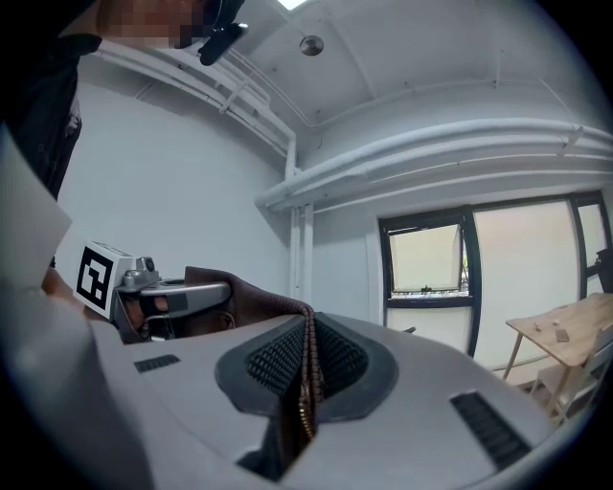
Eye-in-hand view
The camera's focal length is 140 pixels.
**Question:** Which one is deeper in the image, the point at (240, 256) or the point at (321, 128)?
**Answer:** the point at (321, 128)

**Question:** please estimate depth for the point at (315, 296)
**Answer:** about 1.58 meters

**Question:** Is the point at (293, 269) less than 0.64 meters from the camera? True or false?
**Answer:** false

